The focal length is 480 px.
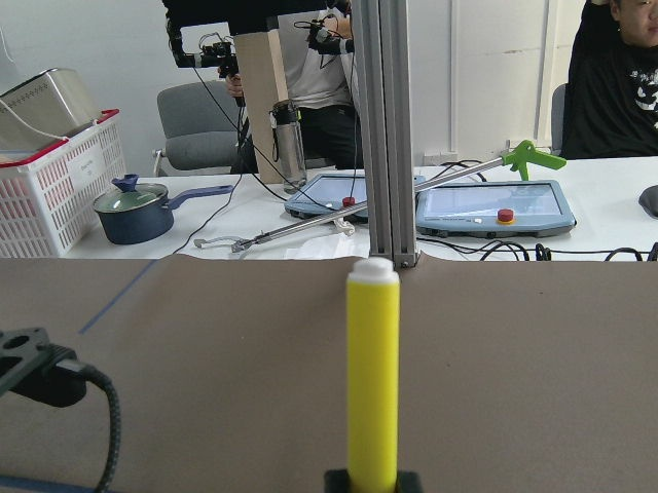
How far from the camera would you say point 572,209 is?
997 millimetres

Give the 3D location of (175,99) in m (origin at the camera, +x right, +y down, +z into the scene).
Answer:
(-0.802, -0.756, 2.462)

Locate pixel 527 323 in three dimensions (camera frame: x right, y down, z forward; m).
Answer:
(0.226, 0.090, 0.544)

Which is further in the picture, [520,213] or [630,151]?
[630,151]

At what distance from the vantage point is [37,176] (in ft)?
3.200

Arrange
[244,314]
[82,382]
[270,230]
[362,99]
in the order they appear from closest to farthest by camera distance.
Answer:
[82,382] < [362,99] < [244,314] < [270,230]

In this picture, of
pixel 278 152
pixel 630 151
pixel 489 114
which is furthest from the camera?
pixel 489 114

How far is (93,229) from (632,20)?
5.343 feet

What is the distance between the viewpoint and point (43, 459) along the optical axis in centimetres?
45.1

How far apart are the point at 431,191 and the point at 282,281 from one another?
54.2cm

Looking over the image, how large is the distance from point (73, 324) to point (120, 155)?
0.826 meters

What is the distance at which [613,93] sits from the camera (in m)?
1.460

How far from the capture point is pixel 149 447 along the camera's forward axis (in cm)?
45.0

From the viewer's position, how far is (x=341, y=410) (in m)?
0.463

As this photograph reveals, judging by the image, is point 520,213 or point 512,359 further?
point 520,213

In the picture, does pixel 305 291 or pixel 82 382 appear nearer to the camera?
pixel 82 382

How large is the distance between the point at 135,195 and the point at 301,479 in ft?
2.947

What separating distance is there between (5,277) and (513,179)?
1.047 meters

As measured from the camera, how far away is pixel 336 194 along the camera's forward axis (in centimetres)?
113.6

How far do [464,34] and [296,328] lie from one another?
2.063 meters

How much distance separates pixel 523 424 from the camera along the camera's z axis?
0.425 m

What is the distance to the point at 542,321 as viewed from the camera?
0.543 meters

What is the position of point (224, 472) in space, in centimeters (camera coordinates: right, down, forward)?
(-9.2, 20.0, 41.6)
